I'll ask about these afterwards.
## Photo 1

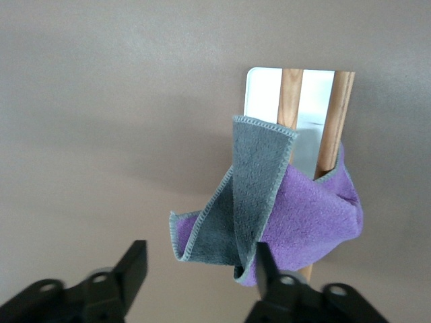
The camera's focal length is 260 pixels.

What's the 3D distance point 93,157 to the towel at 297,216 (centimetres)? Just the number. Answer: 29.8
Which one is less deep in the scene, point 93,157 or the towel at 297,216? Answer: towel at 297,216
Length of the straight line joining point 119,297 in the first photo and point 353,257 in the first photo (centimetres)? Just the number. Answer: 35.8
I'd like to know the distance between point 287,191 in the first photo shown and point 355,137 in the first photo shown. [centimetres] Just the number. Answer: 17.6
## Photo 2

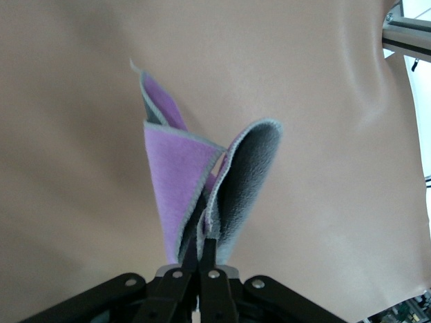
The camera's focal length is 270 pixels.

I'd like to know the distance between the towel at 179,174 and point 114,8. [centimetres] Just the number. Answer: 33.2
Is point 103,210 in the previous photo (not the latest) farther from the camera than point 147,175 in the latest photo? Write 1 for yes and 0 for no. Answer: 0
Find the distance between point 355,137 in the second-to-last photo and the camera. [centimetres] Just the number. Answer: 31.1
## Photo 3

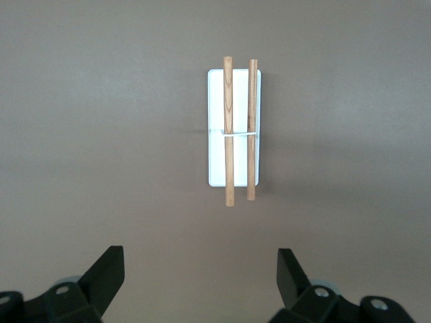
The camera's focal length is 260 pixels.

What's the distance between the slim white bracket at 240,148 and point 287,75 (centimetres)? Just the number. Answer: 17.8
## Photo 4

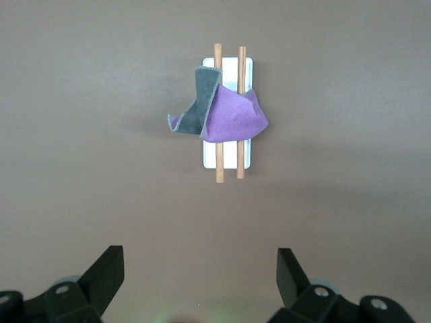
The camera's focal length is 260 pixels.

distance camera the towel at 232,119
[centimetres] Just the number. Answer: 44.1
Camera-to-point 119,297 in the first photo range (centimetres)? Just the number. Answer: 10.5
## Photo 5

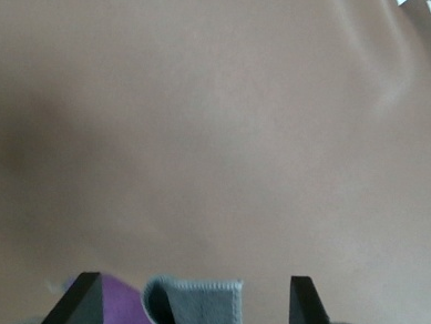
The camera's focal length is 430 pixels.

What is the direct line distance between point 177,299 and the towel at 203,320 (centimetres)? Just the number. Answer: 1.2
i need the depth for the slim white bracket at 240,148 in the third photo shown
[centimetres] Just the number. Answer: 51.8
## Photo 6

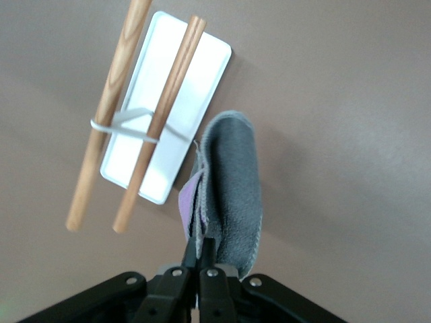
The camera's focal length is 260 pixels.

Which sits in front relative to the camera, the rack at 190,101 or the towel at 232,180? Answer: towel
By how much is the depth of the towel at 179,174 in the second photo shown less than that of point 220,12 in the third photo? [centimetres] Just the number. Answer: 34.0
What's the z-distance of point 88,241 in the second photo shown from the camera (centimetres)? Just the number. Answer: 59.9
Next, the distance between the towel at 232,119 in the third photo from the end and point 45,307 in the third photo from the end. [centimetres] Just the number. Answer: 37.9
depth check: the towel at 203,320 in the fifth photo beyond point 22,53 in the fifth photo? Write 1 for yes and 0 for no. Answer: 0
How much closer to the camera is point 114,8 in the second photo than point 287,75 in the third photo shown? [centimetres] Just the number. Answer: 14.8
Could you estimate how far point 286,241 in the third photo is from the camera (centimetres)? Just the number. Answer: 59.2
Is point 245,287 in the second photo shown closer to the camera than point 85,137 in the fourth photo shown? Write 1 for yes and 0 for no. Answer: 1
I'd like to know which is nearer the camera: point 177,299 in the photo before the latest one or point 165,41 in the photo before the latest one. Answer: point 177,299 in the photo before the latest one
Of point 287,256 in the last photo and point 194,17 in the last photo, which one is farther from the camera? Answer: point 287,256 in the last photo
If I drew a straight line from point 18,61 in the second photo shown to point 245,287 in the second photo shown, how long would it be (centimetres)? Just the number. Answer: 45.5
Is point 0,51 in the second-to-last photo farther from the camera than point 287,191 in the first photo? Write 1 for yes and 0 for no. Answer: 1
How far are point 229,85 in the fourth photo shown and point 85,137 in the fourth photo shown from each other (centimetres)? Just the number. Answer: 35.4
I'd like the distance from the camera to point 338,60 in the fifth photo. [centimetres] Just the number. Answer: 52.1
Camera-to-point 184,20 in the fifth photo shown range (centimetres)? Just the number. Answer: 43.8
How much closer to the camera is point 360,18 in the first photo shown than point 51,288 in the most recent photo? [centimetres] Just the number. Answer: 20.4
